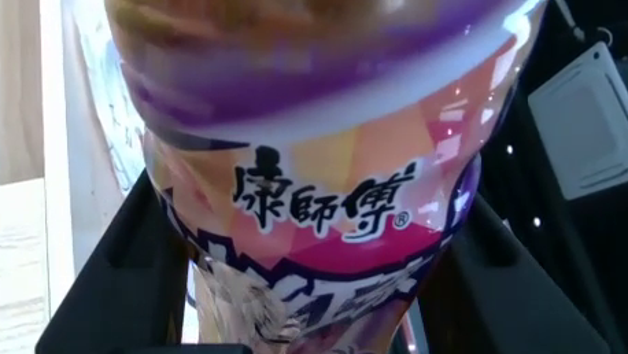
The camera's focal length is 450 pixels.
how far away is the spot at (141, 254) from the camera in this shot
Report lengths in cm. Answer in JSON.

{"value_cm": 8.3}

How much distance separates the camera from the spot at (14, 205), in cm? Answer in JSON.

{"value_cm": 32.3}

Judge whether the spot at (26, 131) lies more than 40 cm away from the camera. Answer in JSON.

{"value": true}

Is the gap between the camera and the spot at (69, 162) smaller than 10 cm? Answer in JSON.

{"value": false}

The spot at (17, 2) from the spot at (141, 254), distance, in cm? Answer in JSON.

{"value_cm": 113.8}

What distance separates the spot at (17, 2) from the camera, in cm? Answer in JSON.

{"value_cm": 93.4}

